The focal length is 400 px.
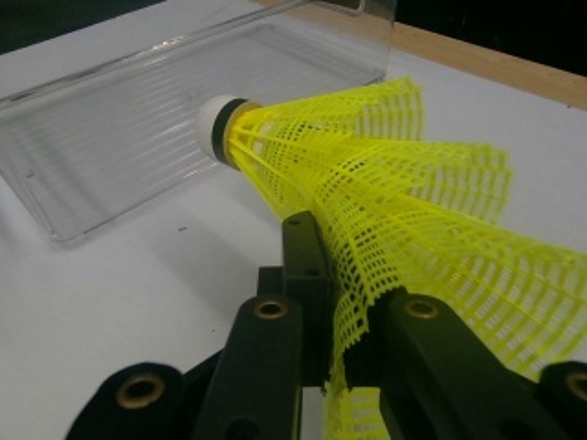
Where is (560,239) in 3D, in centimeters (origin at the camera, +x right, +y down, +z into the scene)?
(12.9, 0.9, 19.3)

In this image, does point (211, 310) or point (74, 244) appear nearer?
point (211, 310)

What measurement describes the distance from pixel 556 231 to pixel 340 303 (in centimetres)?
16.6

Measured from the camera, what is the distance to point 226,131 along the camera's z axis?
0.143 m

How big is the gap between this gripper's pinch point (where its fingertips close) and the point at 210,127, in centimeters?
6.8

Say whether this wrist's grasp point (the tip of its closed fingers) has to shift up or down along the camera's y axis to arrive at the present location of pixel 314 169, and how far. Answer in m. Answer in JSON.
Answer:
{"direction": "up", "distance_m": 0.021}

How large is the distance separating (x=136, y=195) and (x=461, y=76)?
0.816 feet

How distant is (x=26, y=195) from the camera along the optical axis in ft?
0.568

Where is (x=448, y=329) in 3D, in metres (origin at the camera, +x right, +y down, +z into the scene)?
(0.025, 0.018, 0.065)

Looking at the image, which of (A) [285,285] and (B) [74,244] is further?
(B) [74,244]

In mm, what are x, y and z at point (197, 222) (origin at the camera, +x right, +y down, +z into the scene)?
(-50, 1, 207)

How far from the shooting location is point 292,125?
13.1 centimetres

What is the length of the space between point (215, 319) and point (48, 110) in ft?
0.352

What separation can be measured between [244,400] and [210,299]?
0.129m

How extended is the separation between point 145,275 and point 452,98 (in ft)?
0.767

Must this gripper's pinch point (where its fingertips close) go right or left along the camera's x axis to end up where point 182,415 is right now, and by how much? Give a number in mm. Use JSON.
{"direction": "left", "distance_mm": 23}

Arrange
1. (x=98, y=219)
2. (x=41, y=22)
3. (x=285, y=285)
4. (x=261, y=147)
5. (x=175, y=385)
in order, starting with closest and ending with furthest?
(x=175, y=385)
(x=285, y=285)
(x=261, y=147)
(x=98, y=219)
(x=41, y=22)

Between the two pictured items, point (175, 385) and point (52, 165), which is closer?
point (175, 385)

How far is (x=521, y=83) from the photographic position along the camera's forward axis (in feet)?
1.069

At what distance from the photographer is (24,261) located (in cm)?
19.3

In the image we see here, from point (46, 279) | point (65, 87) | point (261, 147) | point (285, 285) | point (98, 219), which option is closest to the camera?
point (285, 285)

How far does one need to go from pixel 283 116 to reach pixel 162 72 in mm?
77

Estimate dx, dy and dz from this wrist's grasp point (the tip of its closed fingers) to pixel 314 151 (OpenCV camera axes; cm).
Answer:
(-0.1, -2.7, 0.9)

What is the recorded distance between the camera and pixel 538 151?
0.239m

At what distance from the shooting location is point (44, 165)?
16.8 centimetres

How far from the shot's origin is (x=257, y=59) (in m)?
0.211

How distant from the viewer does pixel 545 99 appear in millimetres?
276
